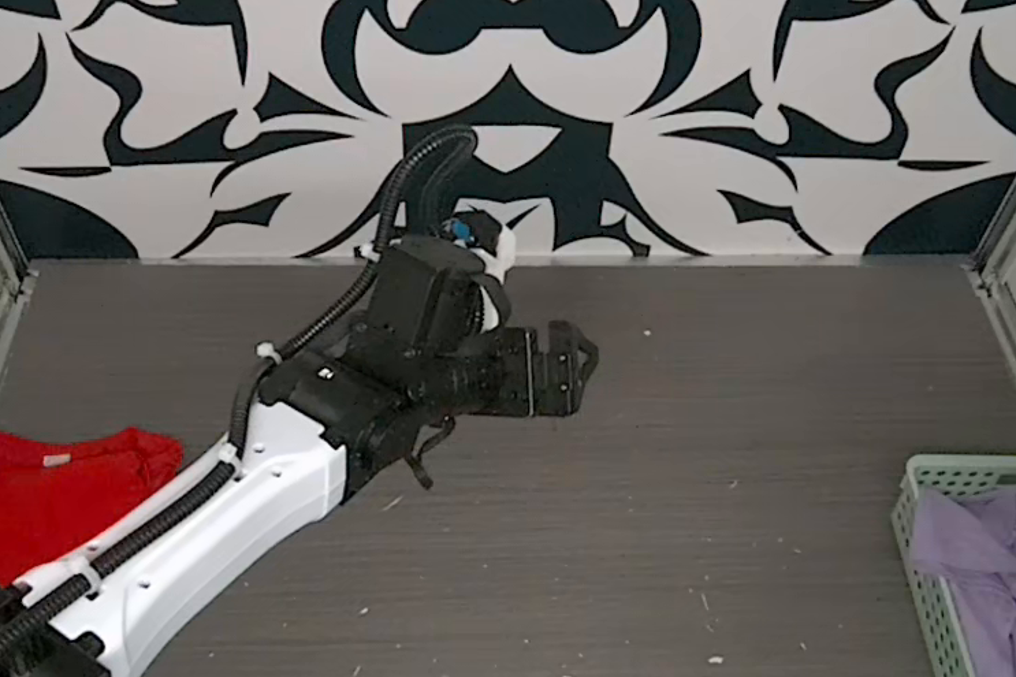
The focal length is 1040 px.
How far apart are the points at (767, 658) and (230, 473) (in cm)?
59.1
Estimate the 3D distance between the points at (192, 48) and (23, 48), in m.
0.17
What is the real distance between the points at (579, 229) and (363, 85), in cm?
31.7
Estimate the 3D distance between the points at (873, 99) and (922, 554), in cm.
50.7
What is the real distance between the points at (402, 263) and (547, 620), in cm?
46.1
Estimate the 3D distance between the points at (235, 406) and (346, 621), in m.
0.43
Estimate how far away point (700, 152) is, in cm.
117.8
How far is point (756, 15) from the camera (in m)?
1.04
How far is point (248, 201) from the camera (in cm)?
121.3
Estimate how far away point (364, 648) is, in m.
0.94
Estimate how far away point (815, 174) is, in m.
1.19
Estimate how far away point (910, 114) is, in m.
1.14
